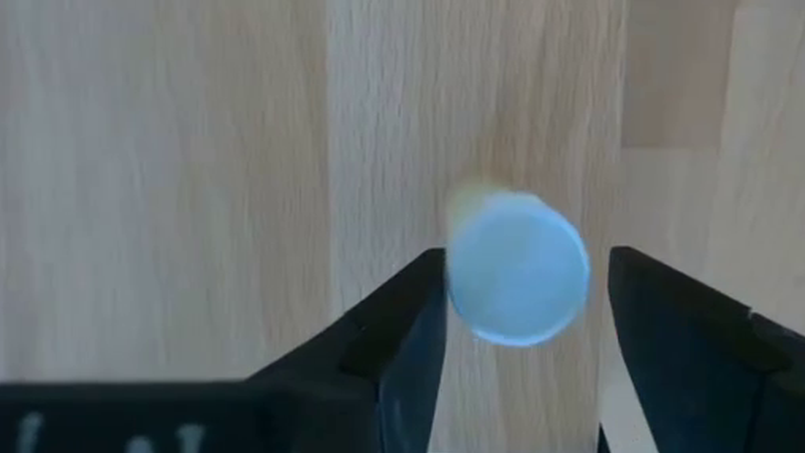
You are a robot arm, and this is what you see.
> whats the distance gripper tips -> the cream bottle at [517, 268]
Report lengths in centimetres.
1.5 centimetres
